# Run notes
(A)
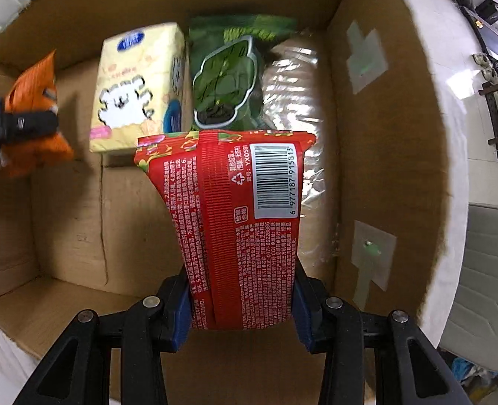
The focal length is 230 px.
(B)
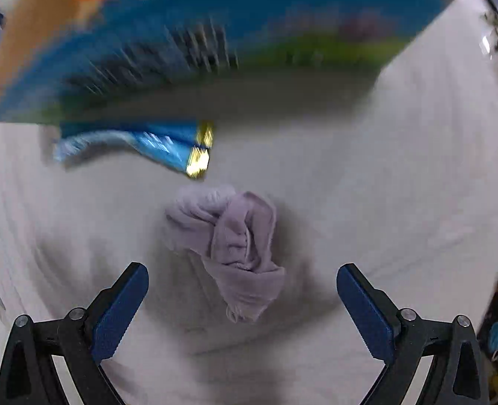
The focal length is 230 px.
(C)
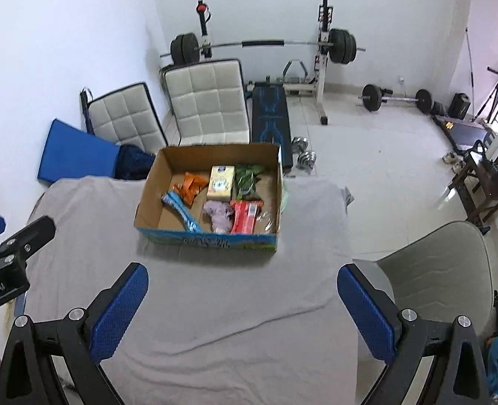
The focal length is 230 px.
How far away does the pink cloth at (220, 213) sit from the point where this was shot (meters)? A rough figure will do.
0.54 m
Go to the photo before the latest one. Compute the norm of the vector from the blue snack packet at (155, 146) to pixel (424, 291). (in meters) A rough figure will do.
0.23 m
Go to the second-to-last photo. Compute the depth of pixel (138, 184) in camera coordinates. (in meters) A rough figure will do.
0.15 m
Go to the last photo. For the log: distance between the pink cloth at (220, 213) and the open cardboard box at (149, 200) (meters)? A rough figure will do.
0.18 m
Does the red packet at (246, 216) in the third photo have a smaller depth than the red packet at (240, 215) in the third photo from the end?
nope
